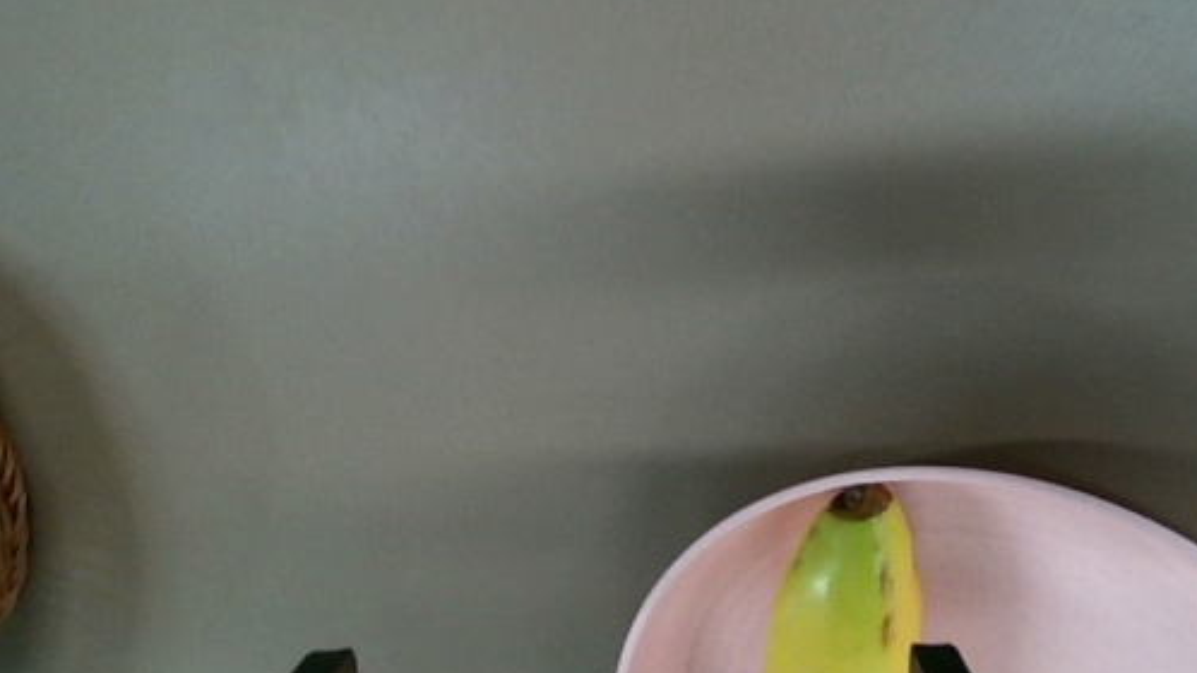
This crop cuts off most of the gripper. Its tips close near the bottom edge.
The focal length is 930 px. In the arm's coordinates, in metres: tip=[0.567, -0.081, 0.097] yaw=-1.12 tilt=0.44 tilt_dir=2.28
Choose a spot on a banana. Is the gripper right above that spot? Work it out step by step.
Banana: pixel (847, 602)
Where the gripper would land: (775, 499)
Error right in the image ~ 0.023 m
Error up in the image ~ -0.014 m
Image right, in the arm's axes = (cos(yaw), sin(yaw)) = (cos(-1.12), sin(-1.12)) = (0.436, -0.900)
Image up, in the arm's axes = (-sin(yaw), cos(yaw)) = (0.900, 0.436)
Move = error right * image right + error up * image up = 0.023 * (0.436, -0.900) + (-0.014) * (0.900, 0.436) = (-0.003, -0.027) m
Goal = tip + move = (0.567, -0.081) + (-0.003, -0.027) = (0.564, -0.108) m
Distance to move = sqrt((-0.003)**2 + (-0.027)**2) = 0.027 m
Lined up (within 0.02 m)? 0.027 >= 0.02, so no
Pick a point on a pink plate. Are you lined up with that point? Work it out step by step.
Pink plate: pixel (1118, 645)
Where the gripper would land: (775, 499)
Error right in the image ~ 0.082 m
Error up in the image ~ -0.033 m
Image right, in the arm's axes = (cos(yaw), sin(yaw)) = (cos(-1.12), sin(-1.12)) = (0.436, -0.900)
Image up, in the arm's axes = (-sin(yaw), cos(yaw)) = (0.900, 0.436)
Move = error right * image right + error up * image up = 0.082 * (0.436, -0.900) + (-0.033) * (0.900, 0.436) = (0.006, -0.088) m
Goal = tip + move = (0.567, -0.081) + (0.006, -0.088) = (0.573, -0.169) m
Distance to move = sqrt(0.006**2 + (-0.088)**2) = 0.088 m
Lined up (within 0.02 m)? 0.088 >= 0.02, so no
